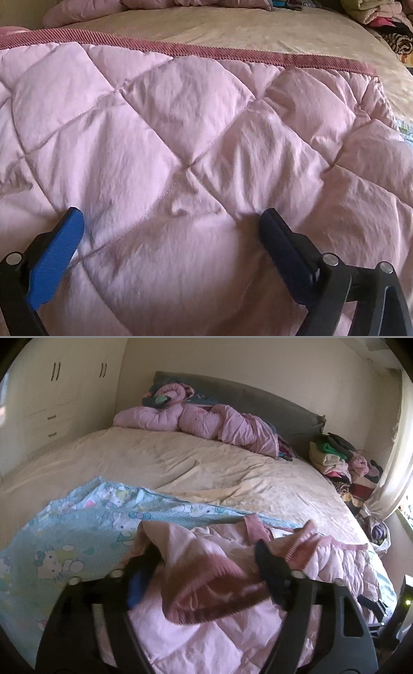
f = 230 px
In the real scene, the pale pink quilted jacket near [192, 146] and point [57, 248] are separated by 0.084 m, point to point.
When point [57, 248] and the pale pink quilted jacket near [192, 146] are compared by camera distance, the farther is the pale pink quilted jacket near [192, 146].
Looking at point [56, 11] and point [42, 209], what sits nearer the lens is point [42, 209].
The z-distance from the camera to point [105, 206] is 0.102 m.
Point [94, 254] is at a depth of 0.094 m.
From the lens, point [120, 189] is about 0.106 m away.
